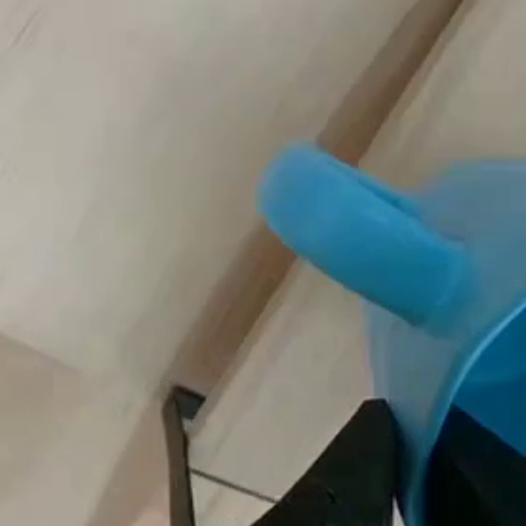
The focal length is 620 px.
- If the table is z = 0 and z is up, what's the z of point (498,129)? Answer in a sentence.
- Measured up from the table, point (498,129) is at 44 mm.
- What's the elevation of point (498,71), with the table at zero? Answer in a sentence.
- Point (498,71) is 44 mm above the table.
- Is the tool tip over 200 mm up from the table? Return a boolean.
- false
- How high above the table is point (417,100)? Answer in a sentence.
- Point (417,100) is 43 mm above the table.
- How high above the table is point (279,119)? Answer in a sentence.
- Relative to the table, the height of point (279,119) is 0 mm.
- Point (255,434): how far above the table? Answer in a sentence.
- Point (255,434) is 46 mm above the table.
